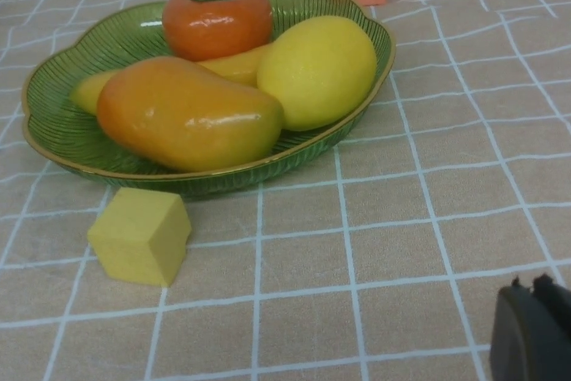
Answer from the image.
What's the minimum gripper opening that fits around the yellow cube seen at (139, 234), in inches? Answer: Around 1.9 inches across.
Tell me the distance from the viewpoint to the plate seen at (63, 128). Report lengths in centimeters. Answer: Roughly 36.6 centimeters from the viewpoint.
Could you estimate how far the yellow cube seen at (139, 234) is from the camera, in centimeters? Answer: About 26.8 centimeters from the camera.
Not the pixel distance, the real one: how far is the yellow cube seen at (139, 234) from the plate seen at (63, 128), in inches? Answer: I get 5.6 inches.
